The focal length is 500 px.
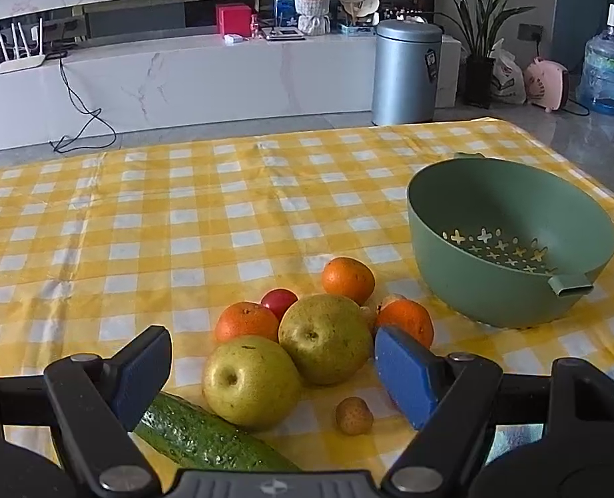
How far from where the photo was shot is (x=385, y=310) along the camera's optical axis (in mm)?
371

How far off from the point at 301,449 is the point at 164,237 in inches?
11.10

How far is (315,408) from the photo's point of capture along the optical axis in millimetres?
334

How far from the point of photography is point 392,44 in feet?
5.47

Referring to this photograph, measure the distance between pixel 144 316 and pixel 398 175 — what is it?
14.69 inches

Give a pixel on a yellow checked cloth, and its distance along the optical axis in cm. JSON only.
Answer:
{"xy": [17, 197], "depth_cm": 56.4}

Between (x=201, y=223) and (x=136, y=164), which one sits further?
(x=136, y=164)

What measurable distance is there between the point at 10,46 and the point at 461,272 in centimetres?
200.6

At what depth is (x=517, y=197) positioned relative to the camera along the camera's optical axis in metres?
0.48

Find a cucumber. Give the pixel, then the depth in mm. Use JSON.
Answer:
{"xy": [204, 437], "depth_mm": 271}

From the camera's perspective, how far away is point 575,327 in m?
0.40

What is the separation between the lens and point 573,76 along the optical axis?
7.864ft

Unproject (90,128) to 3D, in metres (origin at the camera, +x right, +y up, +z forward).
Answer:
(-0.825, 0.455, 1.731)

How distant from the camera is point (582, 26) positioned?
7.501ft

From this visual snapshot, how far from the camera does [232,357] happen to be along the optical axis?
293 millimetres

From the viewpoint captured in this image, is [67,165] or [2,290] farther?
[67,165]

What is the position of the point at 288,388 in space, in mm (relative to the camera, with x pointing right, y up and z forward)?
(-11, -86, 297)

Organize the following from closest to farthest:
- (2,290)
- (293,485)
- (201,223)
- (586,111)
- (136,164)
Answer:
(293,485) → (2,290) → (201,223) → (136,164) → (586,111)

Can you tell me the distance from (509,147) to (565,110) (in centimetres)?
187.1
